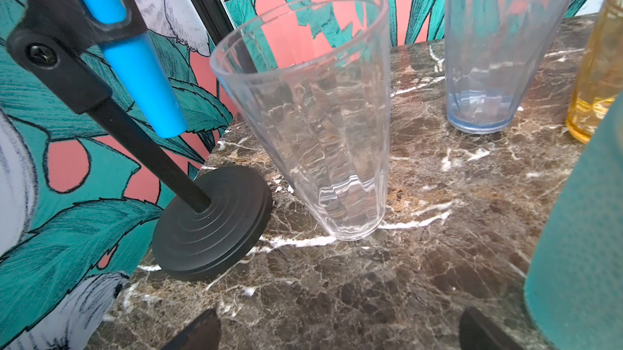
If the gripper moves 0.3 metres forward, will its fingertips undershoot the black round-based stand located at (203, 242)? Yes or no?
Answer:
No
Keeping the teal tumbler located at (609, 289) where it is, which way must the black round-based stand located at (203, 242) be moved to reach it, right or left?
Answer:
Right
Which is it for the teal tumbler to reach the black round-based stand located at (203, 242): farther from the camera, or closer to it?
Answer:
Farther
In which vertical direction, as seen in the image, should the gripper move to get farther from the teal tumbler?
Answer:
Down
